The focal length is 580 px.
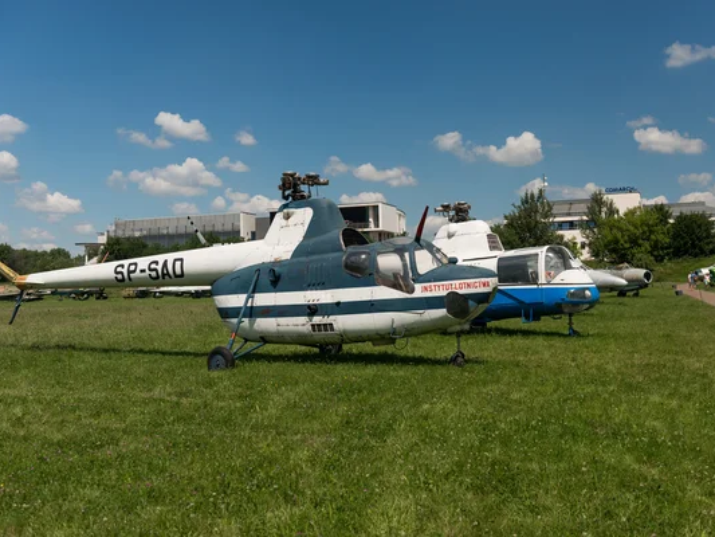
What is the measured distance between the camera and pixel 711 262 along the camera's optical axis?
247ft

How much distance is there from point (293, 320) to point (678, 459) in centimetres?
881

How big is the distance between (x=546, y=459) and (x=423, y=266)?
6.57 metres

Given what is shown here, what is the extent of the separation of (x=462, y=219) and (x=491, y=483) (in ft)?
69.7

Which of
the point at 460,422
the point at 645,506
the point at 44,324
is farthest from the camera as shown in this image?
the point at 44,324

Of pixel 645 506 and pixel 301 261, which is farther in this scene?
pixel 301 261

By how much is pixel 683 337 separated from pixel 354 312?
10695 mm

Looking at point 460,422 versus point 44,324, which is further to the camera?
point 44,324

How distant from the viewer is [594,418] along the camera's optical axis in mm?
8059

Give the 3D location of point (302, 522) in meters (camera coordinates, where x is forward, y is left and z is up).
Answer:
(5.04, 0.47, -2.20)

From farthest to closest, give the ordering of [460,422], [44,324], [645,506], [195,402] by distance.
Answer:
[44,324] > [195,402] > [460,422] > [645,506]

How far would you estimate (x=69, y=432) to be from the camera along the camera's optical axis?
8.07 meters

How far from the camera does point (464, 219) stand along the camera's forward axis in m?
26.3

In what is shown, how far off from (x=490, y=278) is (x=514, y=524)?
7.27 m

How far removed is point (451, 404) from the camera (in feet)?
29.3

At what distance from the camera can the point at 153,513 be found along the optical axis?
17.5 ft

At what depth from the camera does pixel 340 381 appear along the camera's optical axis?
36.1 feet

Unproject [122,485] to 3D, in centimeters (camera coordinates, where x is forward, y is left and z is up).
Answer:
(606, 243, -224)

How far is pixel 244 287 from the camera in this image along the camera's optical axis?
14295mm

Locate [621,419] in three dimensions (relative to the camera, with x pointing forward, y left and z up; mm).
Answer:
(7920, -3604, -2059)

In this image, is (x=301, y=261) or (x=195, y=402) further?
(x=301, y=261)

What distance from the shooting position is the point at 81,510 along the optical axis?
549 centimetres

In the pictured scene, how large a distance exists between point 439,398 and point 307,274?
513 centimetres
